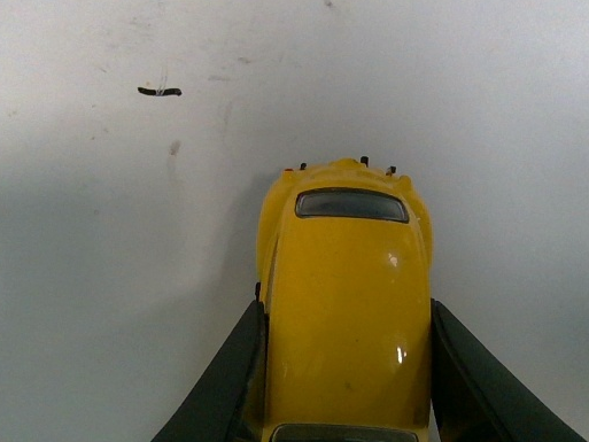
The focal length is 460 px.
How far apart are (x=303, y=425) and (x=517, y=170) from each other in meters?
0.10

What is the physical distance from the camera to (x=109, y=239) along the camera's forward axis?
0.12 meters

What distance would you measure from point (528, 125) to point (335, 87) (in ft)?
0.20

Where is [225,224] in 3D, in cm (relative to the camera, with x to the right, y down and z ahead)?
(-1.9, 0.1, 12.6)

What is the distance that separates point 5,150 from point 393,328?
11.9 centimetres

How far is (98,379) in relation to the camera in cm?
11.6

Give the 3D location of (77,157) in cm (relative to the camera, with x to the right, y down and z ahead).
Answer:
(-6.3, -1.8, 13.1)

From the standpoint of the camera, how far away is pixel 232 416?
6.8cm

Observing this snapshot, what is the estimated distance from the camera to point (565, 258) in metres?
0.13

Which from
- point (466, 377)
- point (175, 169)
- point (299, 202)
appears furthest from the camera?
point (175, 169)

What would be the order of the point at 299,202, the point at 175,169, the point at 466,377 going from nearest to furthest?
the point at 466,377, the point at 299,202, the point at 175,169

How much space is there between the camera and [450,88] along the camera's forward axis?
0.14 m

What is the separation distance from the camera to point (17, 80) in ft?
0.45

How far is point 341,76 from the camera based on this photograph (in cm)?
14.1

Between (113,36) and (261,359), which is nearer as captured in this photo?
(261,359)

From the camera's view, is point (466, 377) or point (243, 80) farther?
point (243, 80)

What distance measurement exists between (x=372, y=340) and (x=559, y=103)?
0.357 feet

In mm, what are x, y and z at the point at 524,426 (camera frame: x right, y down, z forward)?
(33, 30, 66)

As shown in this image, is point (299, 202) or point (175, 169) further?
point (175, 169)

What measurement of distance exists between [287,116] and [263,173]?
20 mm

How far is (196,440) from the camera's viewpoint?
0.06 meters

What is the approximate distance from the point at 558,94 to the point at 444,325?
0.10m

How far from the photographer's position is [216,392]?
0.07m
